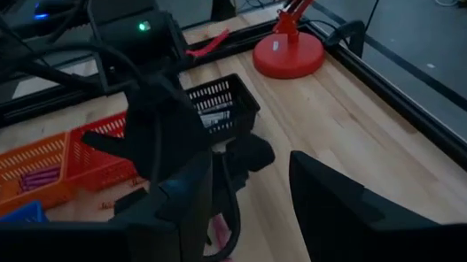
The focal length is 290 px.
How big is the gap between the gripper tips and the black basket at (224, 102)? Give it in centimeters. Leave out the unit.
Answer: 43.0
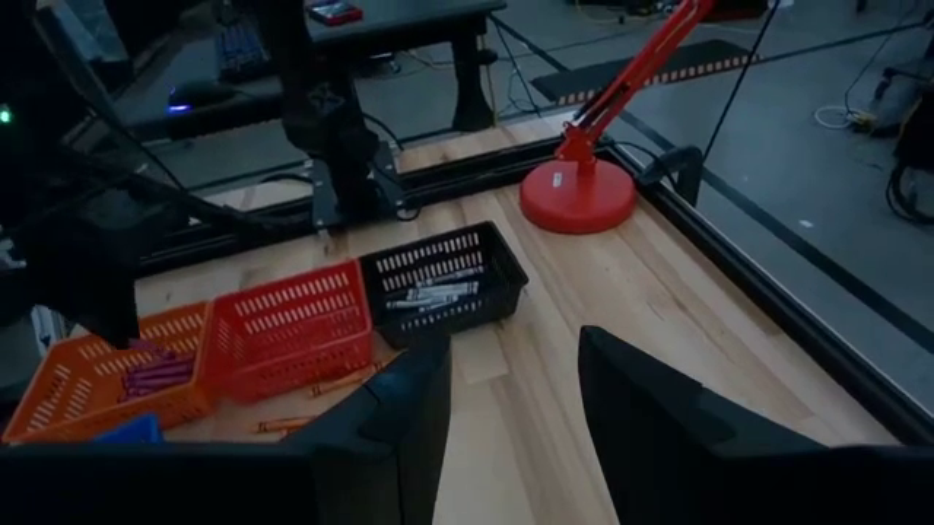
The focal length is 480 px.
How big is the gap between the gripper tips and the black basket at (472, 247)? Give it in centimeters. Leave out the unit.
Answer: 42.6
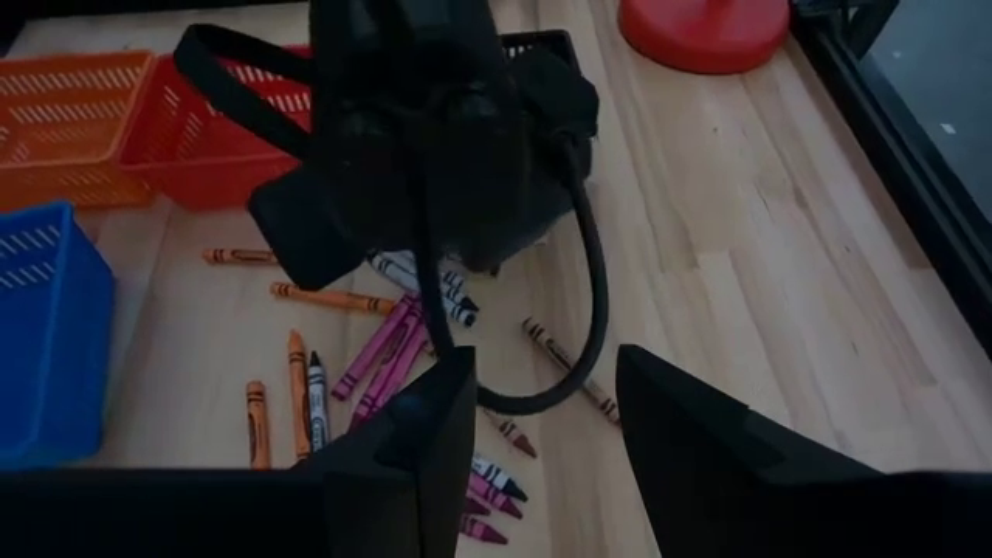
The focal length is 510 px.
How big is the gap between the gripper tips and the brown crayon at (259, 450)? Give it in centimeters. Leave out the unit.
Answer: 23.2
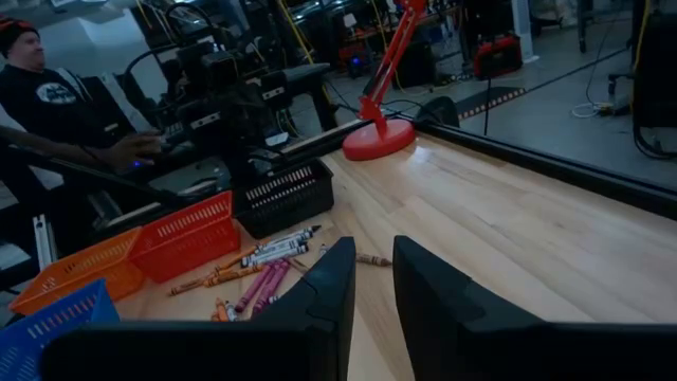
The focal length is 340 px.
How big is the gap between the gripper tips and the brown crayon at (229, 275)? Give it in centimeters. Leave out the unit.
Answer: 37.4
